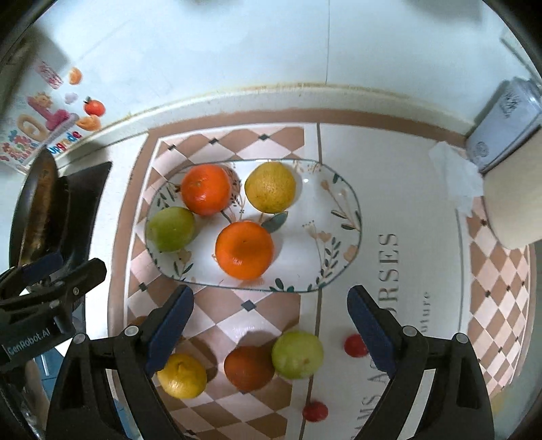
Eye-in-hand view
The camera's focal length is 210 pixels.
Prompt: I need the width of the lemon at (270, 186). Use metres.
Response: roughly 0.057 m

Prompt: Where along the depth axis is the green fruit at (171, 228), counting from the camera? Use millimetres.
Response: roughly 221 mm

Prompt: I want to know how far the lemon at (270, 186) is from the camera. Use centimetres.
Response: roughly 21.2 cm

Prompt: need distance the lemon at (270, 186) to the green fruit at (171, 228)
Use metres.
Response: roughly 0.121 m

